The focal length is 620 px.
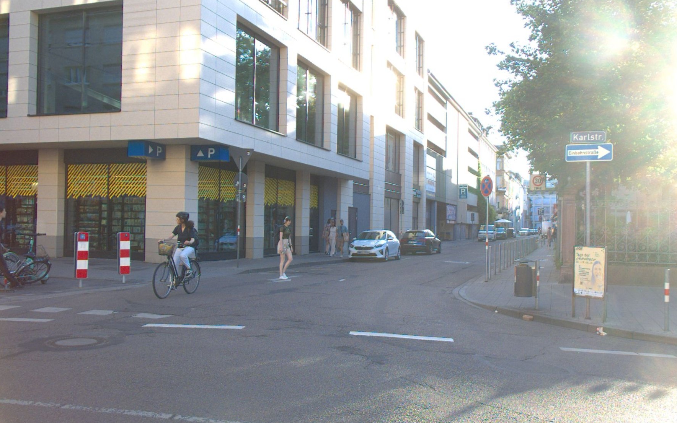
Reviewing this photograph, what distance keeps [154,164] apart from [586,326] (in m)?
15.0

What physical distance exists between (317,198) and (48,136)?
1444 cm

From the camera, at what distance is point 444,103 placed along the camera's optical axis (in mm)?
65067

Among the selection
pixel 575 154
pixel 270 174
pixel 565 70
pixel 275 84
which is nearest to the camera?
pixel 575 154

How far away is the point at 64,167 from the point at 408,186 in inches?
1193

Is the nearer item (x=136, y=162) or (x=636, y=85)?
(x=636, y=85)

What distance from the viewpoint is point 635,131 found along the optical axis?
52.9 ft

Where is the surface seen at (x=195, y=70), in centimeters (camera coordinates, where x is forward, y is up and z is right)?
(1883, 406, -433)

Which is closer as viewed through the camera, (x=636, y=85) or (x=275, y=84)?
(x=636, y=85)

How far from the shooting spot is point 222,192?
76.5 ft

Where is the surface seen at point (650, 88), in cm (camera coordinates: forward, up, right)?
(1616, 312, 824)

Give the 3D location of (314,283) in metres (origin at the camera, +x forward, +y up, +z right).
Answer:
(16.63, -1.85, -0.66)

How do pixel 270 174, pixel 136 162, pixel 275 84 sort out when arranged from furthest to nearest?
1. pixel 270 174
2. pixel 275 84
3. pixel 136 162

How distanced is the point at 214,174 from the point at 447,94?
45.4 m

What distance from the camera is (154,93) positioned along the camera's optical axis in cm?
1933

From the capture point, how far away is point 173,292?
41.7ft

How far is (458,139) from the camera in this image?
2842 inches

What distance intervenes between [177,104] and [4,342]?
1221 centimetres

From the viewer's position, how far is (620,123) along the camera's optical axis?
646 inches

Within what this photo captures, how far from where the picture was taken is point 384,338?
8562mm

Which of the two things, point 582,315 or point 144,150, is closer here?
point 582,315

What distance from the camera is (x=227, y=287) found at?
15.3 meters

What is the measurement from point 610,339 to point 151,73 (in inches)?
602
